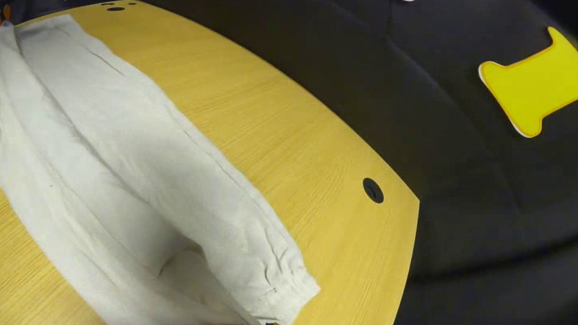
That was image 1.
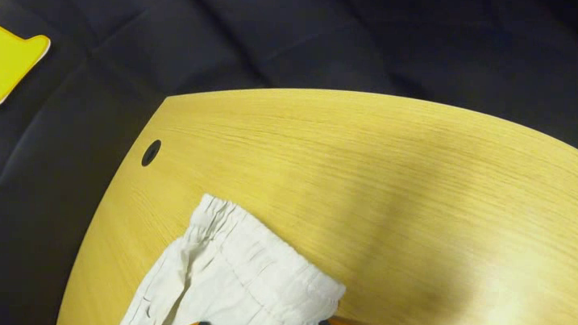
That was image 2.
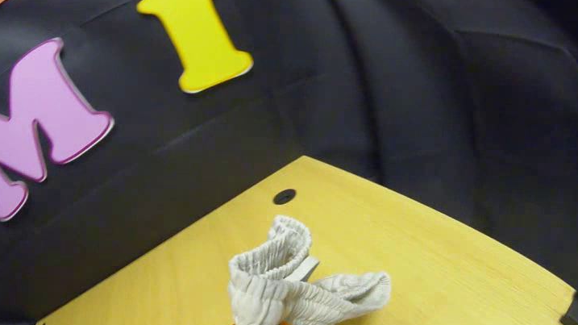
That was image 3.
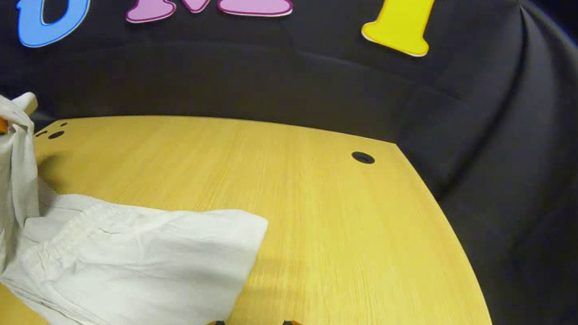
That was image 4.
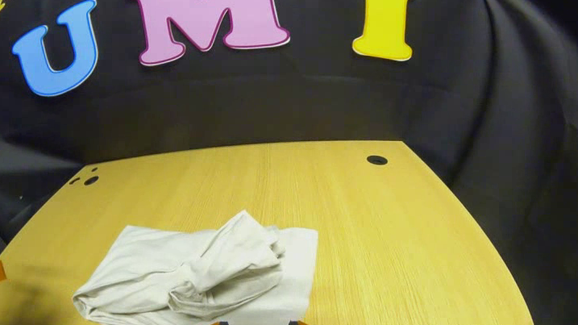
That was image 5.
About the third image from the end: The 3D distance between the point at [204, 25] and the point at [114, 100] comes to 23.6 cm.
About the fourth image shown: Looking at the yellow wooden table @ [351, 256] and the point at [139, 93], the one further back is the point at [139, 93].
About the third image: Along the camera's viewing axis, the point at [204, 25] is 42.5 cm out.
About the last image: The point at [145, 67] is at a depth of 53.2 cm.
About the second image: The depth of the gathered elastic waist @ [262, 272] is 15.5 cm.
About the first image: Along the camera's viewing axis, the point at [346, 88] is 53.3 cm out.
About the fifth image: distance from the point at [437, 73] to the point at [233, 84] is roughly 56.6 cm
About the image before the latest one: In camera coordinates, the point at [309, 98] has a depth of 63.4 cm.
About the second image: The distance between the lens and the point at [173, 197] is 29.2 cm.
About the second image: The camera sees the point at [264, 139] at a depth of 26.4 cm.
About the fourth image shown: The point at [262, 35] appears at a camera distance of 51.7 cm.
